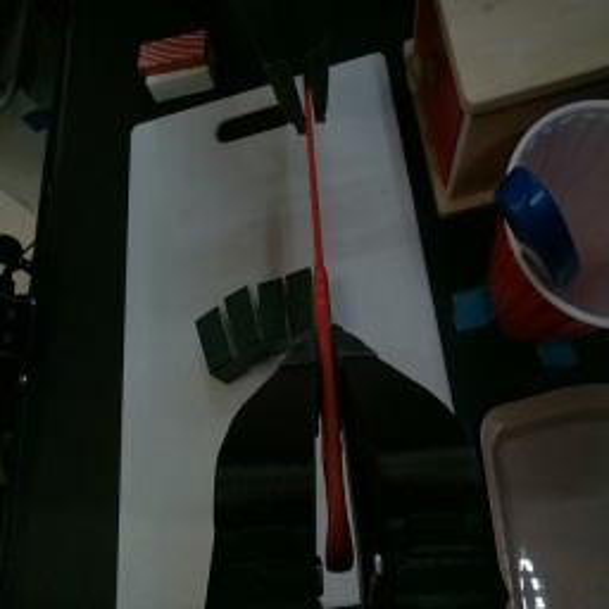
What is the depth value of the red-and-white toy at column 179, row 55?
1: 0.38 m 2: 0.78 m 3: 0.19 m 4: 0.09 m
1
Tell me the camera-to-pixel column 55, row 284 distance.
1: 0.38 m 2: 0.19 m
1
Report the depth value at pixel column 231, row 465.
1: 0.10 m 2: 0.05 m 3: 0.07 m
3
